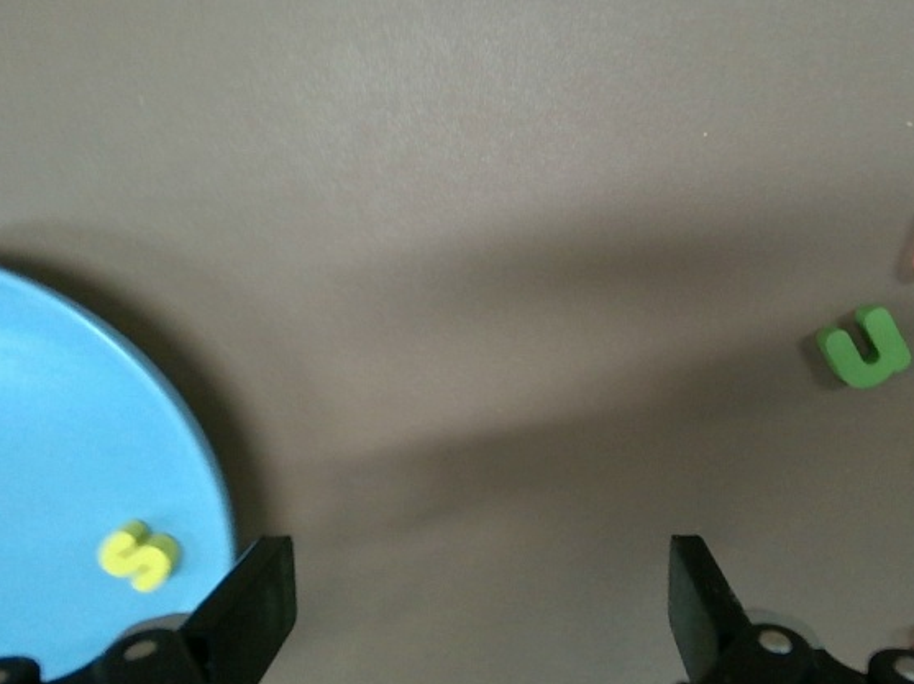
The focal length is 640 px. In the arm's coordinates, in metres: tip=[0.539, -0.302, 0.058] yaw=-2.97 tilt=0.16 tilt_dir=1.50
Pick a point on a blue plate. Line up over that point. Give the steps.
Blue plate: pixel (100, 448)
Spot straight below the gripper: (501, 439)
Offset right in the image ≈ -0.143 m
Offset up in the image ≈ -0.001 m
Image right, in the arm's axes = (cos(yaw), sin(yaw)) = (cos(-2.97), sin(-2.97)) = (-0.985, -0.171)
Image up, in the arm's axes = (-sin(yaw), cos(yaw)) = (0.171, -0.985)
Move = offset right * image right + offset up * image up = -0.143 * (-0.985, -0.171) + (-0.001) * (0.171, -0.985) = (0.141, 0.025) m
Target = tip + move = (0.539, -0.302) + (0.141, 0.025) = (0.680, -0.277) m
Length of the move = sqrt(0.141^2 + 0.025^2) = 0.143 m
Lined up before the move (within 0.02 m)? 0.143 >= 0.02, so no
